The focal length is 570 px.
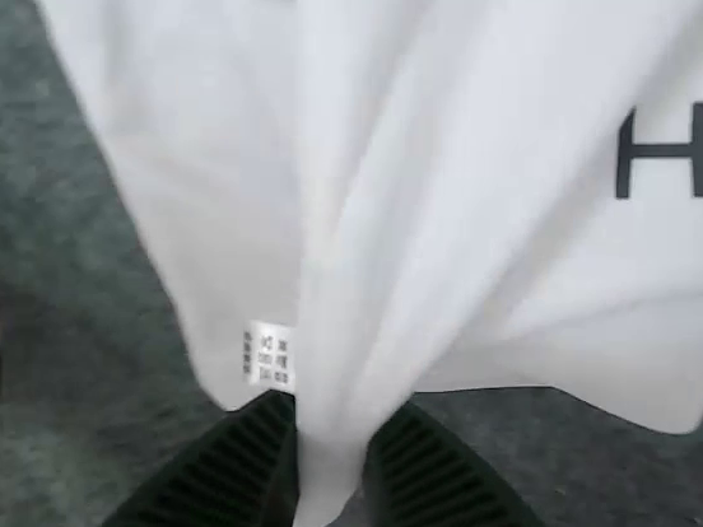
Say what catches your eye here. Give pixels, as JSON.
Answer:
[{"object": "cloth", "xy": [464, 164]}, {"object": "small label", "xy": [269, 353]}]

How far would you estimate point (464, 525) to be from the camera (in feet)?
0.278

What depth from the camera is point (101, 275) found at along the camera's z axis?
0.176 meters

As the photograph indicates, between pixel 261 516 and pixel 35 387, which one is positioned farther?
pixel 35 387

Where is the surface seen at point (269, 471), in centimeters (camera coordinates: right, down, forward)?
(-1.4, 3.5, 9.6)

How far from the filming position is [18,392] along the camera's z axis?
0.661 ft

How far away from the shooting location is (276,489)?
96mm

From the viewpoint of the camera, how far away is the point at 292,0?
128mm

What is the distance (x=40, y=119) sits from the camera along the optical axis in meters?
0.159

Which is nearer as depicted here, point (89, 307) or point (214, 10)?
point (214, 10)

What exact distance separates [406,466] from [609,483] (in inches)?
4.44

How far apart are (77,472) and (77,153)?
0.122m

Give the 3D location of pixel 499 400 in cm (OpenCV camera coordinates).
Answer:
(4.5, 4.2, 17.2)

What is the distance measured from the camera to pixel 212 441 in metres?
0.100

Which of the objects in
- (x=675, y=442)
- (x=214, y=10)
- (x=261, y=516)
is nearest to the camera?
(x=261, y=516)

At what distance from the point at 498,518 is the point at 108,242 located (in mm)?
135

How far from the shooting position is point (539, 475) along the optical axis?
0.181 m

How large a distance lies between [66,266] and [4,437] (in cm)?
8.3
